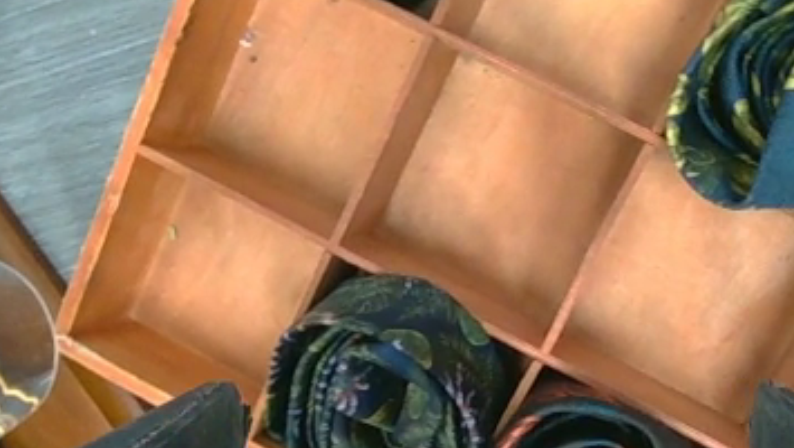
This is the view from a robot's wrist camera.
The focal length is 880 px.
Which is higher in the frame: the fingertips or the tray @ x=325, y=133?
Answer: The tray @ x=325, y=133
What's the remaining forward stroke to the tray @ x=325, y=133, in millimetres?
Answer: 197 millimetres
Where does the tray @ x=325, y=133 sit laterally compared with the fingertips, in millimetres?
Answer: Left 71 millimetres
